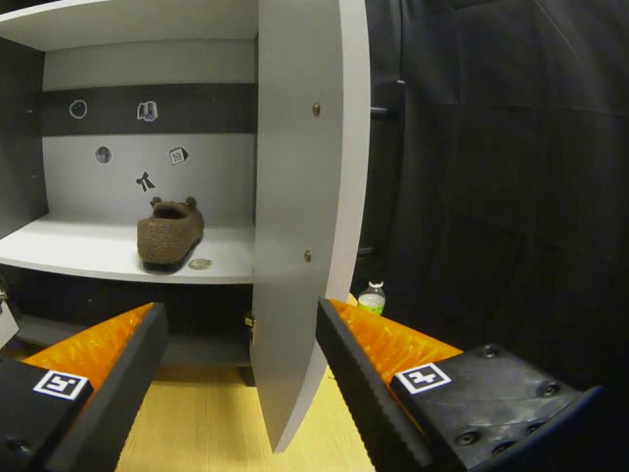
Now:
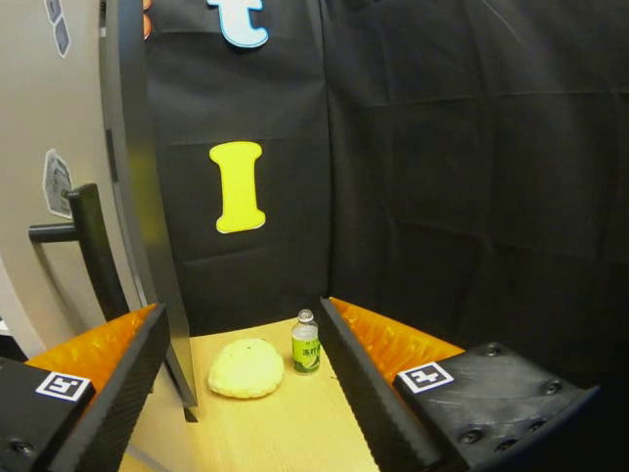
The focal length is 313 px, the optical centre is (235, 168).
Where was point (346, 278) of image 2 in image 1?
[396, 261]
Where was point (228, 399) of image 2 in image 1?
hidden
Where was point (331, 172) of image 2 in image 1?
[395, 161]
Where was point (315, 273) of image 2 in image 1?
[365, 256]
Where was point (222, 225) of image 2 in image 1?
hidden
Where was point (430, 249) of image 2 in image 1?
[479, 239]
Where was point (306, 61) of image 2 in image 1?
[385, 54]
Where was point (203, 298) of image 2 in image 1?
hidden
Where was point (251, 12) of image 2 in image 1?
hidden
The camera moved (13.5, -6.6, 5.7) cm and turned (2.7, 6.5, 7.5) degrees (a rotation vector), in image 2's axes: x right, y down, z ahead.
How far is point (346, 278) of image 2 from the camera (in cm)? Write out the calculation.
Match in image 1: (396, 261)
Lens distortion: too large to triangulate
Depth by eye: about 104.7 cm
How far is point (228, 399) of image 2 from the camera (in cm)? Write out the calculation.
Match in image 1: hidden, so can't triangulate
Depth by eye: about 52.4 cm
